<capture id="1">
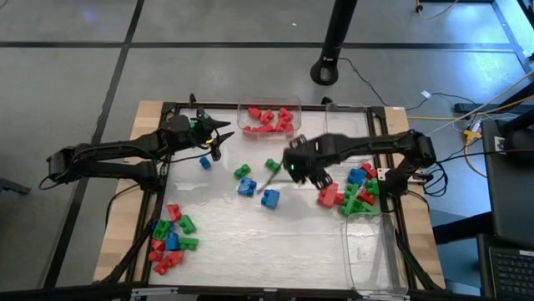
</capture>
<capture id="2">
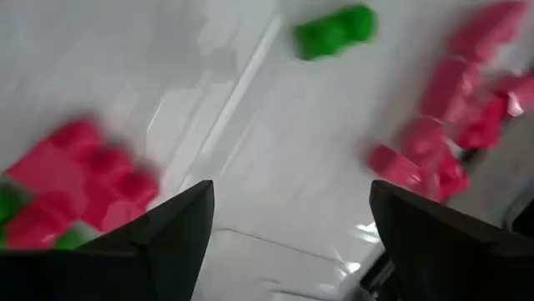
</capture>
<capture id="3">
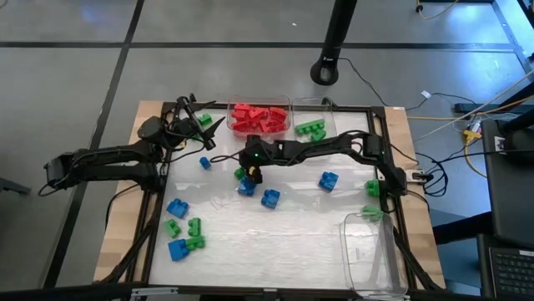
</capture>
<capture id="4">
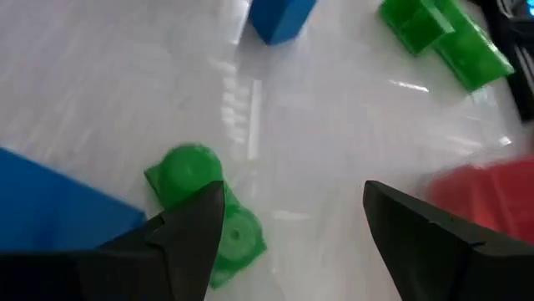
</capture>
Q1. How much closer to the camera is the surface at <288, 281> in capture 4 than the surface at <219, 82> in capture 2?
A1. 0.108 meters.

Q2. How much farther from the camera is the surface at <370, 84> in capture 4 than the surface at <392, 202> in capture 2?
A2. 0.135 meters.

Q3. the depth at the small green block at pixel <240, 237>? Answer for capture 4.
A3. Roughly 0.109 meters.

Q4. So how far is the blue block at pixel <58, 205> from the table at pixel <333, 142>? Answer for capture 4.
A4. Roughly 0.158 meters.

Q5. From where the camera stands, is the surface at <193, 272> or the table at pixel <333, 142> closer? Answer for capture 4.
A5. The surface at <193, 272>.

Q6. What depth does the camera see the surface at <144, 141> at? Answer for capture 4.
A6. Roughly 0.150 meters.

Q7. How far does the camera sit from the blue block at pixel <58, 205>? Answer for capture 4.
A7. Roughly 0.099 meters.

